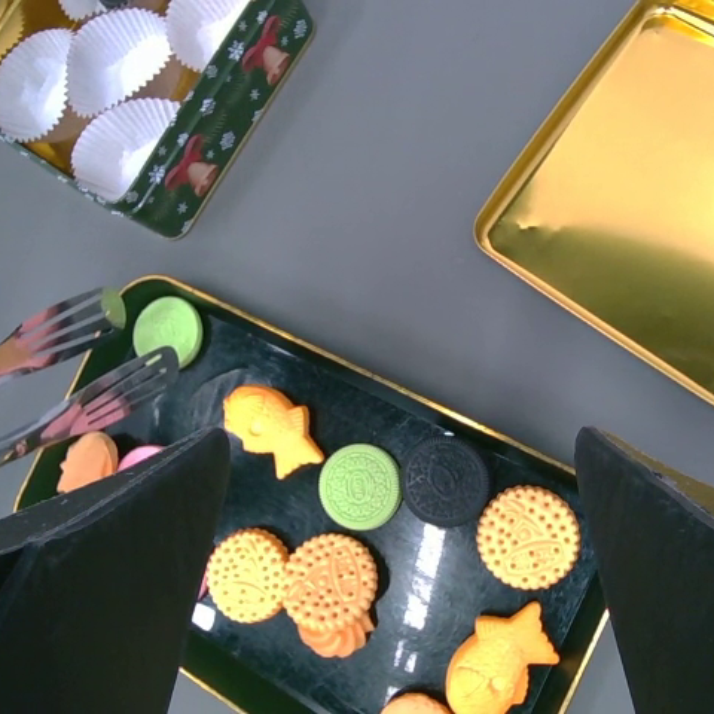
Would a rightward motion of the gripper carry it away from the white paper cup located at [115, 145]? (yes/no) yes
Would you say the claw sits to the left of the orange cookie located at [528, 534]? (yes/no) yes
Pretend the robot grabs the orange cookie located at [528, 534] and brings it to the green cookie located at [360, 490]. Does the gripper carry it left or right in the frame? left
Hey, in this wrist-cam shot, is the black tray located at [436, 586] down or up from the white paper cup located at [115, 145]? down
In the photo, compared with the white paper cup located at [115, 145], is the green cookie located at [360, 490] down or up? down
